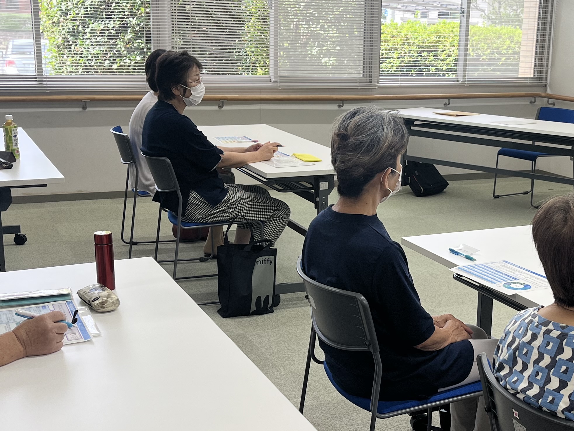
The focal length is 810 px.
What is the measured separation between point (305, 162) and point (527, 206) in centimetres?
328

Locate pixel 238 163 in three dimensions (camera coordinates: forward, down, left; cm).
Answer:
(451, -28, 26)

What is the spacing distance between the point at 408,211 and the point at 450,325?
446 centimetres

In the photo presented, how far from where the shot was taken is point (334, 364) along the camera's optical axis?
2400 mm

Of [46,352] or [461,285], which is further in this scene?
[461,285]

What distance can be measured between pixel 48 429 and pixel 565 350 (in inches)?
39.0

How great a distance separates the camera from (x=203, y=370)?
6.02ft

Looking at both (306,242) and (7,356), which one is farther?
(306,242)

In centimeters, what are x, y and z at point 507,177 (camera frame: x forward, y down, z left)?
(837, -40, -232)

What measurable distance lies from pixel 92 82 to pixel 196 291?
3026mm

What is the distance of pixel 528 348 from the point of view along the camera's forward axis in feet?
5.12

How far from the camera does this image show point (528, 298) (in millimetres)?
2240

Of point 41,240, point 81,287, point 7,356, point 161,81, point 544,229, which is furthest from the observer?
point 41,240

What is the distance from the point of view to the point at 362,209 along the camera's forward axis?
2.29m

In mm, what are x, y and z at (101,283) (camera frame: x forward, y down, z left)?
(2374, 195, 523)

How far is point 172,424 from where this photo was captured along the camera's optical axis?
1.58 m

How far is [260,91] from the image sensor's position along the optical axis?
7.47 meters

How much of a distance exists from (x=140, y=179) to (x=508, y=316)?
94.0 inches

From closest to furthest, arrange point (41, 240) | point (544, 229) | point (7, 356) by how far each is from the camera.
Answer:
1. point (544, 229)
2. point (7, 356)
3. point (41, 240)

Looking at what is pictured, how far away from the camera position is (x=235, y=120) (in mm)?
7408

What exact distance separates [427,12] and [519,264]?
19.1ft

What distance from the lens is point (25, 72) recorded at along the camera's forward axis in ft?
22.7

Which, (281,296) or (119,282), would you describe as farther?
(281,296)
